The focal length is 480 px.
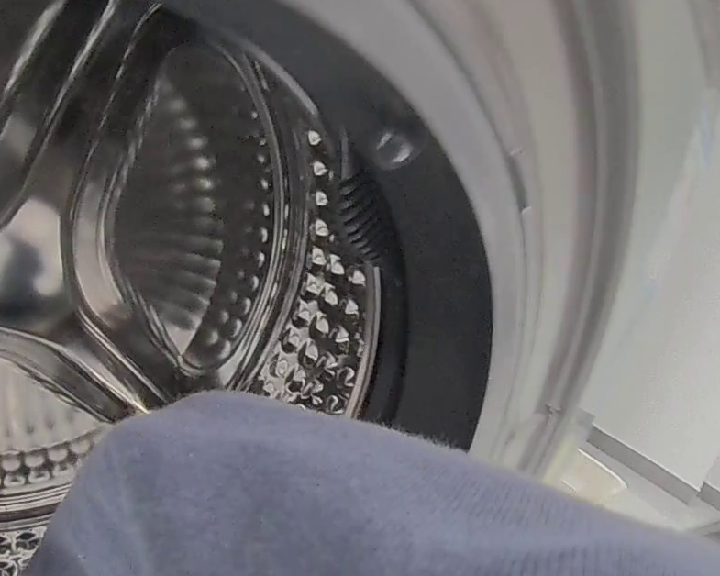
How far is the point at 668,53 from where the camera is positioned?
17.2 cm

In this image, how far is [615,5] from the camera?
0.448ft

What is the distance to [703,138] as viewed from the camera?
24.5 cm

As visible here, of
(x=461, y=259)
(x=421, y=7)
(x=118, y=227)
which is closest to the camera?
(x=421, y=7)

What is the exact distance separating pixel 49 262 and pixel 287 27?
0.989 feet

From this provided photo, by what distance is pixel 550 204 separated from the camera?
6.39 inches

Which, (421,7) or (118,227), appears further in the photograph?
(118,227)

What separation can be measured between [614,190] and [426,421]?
125 millimetres

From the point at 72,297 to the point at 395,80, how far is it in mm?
324

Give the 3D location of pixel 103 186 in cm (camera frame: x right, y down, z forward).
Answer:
(-18.2, -7.7, 31.2)

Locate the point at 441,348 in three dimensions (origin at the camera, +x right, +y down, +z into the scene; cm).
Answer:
(3.1, 2.3, 18.1)

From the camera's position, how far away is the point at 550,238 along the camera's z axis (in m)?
0.171

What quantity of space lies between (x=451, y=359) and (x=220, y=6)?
0.140 meters

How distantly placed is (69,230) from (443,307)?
0.275m

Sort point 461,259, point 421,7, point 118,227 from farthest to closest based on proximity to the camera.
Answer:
point 118,227 → point 461,259 → point 421,7

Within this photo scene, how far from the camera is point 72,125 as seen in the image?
11.43 inches

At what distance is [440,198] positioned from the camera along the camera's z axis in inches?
5.12

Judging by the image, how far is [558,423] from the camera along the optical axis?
0.242m

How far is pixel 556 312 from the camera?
19.7 centimetres

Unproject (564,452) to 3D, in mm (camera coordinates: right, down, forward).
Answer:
(124, 95, 263)

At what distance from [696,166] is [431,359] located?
0.681 ft

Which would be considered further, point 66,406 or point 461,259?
point 66,406
